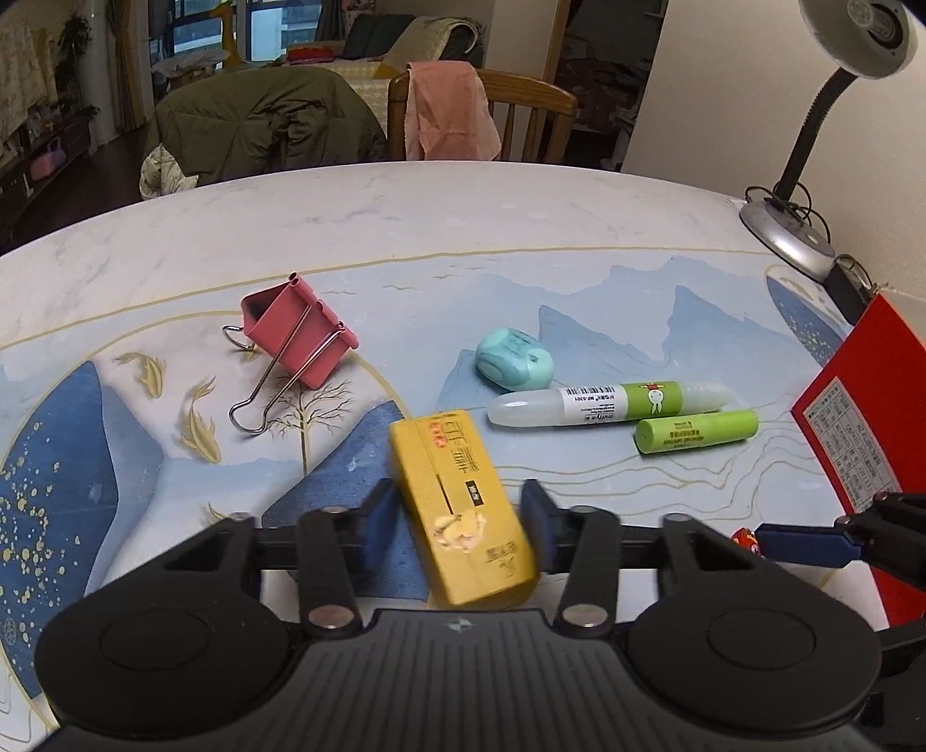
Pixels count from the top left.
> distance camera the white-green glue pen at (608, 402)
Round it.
0.20 m
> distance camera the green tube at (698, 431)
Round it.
0.19 m
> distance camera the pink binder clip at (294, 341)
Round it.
0.18 m
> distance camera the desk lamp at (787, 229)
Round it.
0.41 m
